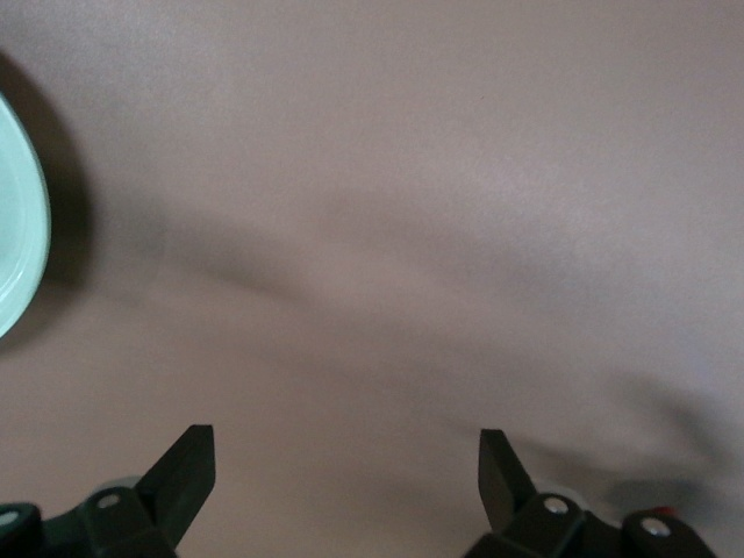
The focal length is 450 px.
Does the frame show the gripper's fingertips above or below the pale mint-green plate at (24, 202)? below
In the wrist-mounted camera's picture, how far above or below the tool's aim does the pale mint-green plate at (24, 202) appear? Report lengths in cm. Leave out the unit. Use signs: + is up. +9.8
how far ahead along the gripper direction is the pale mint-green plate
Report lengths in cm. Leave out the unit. 7.8
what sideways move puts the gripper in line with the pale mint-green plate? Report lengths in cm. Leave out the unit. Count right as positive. -17.3
